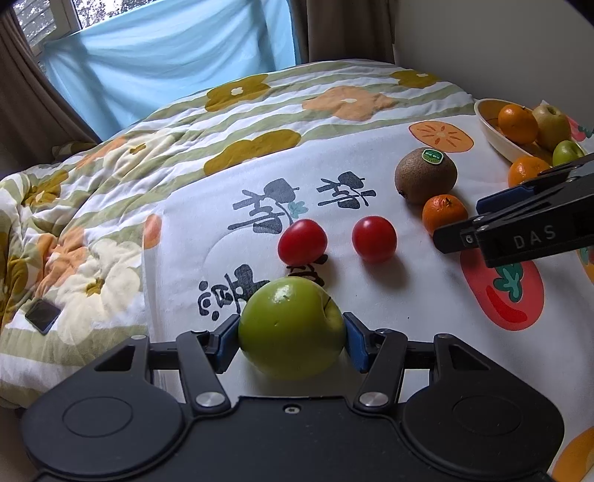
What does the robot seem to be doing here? Picking up and moving fruit
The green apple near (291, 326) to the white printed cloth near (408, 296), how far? Approximately 9.6cm.
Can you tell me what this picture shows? A black gripper holds a green apple over a white printed cloth with small red tomatoes, a kiwi and orange citrus fruits on it, while another black gripper reaches in from the right and a floral striped bedspread lies behind.
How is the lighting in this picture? Dim indoor light, some from a window
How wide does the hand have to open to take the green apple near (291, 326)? The green apple near (291, 326): about 4.8cm.
